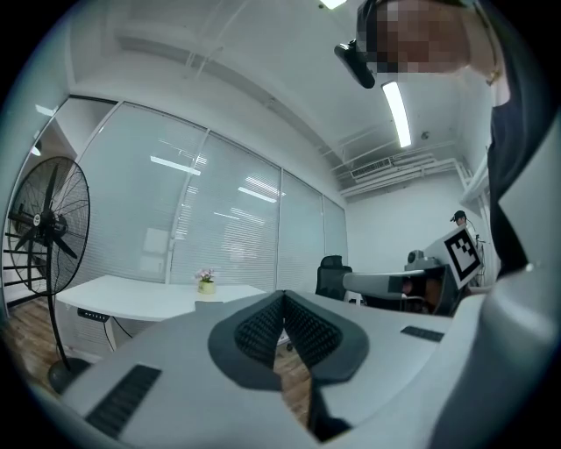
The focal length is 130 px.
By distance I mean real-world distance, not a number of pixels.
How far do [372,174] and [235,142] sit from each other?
9.096 feet

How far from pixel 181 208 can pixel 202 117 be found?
1.08m

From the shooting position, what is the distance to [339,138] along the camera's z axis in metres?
2.26

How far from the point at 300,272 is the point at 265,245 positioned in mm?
663

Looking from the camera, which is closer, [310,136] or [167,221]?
[167,221]

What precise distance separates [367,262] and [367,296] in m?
3.11

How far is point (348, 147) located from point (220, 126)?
8.296 feet

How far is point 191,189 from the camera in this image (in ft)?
3.34

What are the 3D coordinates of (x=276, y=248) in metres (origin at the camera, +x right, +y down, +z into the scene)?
(-0.056, 0.275, 1.543)

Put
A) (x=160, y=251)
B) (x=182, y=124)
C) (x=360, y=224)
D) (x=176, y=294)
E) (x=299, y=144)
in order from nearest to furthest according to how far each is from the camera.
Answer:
(x=176, y=294)
(x=160, y=251)
(x=182, y=124)
(x=299, y=144)
(x=360, y=224)

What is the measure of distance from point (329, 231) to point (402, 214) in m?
1.82

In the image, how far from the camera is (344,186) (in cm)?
328.7

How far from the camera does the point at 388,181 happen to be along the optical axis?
2.38 meters

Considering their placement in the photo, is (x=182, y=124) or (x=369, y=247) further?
(x=369, y=247)

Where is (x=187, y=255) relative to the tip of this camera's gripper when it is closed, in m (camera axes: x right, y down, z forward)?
(-0.765, 0.191, 0.812)

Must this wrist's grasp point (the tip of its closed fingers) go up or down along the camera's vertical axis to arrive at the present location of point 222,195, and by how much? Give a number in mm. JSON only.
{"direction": "up", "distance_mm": 339}

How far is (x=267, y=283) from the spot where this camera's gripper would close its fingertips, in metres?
1.41

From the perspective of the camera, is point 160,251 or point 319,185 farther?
point 319,185

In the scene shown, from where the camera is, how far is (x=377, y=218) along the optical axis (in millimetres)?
2691

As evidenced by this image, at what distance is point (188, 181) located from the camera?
3.294 ft

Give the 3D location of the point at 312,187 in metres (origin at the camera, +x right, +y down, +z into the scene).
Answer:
(0.556, -0.682, 2.278)

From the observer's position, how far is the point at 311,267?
190.7 cm

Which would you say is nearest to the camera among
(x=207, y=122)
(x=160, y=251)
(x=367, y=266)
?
(x=160, y=251)

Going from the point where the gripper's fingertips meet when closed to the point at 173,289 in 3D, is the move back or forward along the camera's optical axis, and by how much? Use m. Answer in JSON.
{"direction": "forward", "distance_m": 0.579}

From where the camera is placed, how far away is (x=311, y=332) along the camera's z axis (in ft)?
0.23

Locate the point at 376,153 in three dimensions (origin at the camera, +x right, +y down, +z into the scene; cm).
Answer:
(220.4, -168.0, 245.6)

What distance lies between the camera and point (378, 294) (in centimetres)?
12.8
